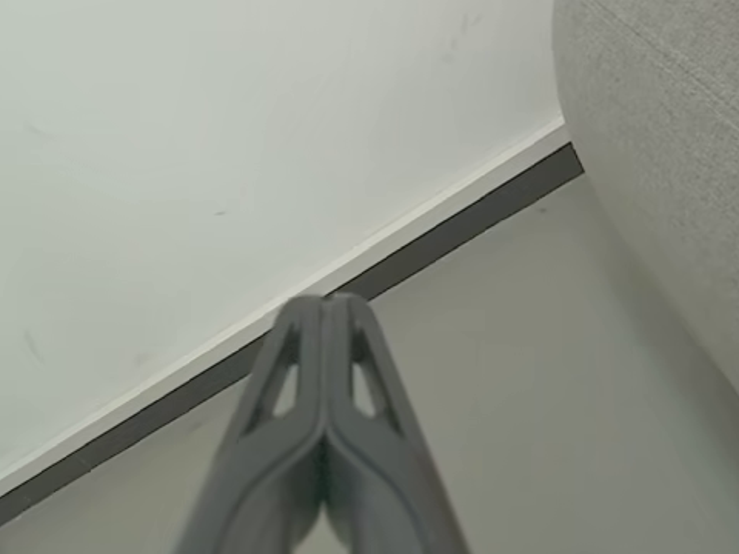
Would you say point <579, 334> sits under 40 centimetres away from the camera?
no
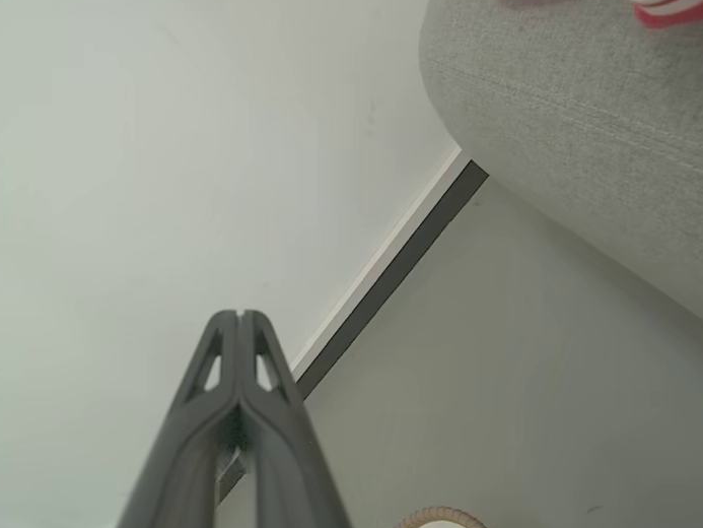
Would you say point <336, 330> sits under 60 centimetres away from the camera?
no
